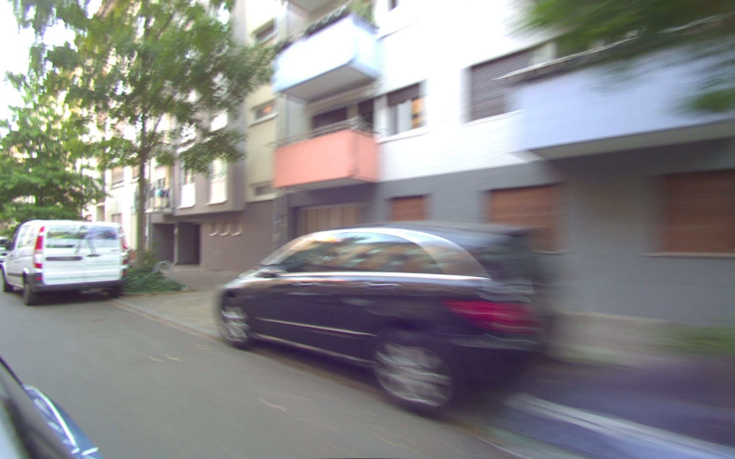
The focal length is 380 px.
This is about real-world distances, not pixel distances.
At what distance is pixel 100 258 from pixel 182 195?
8.44 meters

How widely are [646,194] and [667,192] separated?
270 mm

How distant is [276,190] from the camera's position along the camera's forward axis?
497 inches

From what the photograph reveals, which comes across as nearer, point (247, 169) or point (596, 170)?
point (596, 170)

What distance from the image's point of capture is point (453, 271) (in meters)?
3.15

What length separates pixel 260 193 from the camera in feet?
45.3

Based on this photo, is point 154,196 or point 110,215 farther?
point 110,215

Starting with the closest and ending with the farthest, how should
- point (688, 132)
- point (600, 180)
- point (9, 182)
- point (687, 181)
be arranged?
point (688, 132), point (687, 181), point (600, 180), point (9, 182)

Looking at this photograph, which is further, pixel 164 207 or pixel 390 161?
pixel 164 207

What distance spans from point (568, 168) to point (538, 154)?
72 cm

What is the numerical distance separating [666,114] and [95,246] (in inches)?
439

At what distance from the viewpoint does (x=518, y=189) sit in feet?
25.3

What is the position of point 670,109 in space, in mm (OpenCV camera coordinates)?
(4156, -1555, 5143)

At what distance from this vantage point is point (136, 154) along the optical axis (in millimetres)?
11532

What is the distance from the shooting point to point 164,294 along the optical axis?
10112mm

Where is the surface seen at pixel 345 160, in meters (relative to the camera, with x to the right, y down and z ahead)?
(-0.40, -1.56, 9.12)

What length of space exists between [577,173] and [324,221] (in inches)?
279

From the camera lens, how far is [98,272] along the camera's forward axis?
351 inches

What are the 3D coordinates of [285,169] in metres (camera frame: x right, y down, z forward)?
(-2.15, -1.60, 10.67)

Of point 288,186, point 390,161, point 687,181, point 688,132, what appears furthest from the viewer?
point 288,186

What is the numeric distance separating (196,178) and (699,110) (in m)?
15.5

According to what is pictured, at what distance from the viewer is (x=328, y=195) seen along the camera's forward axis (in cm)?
1127

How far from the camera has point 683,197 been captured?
599 cm
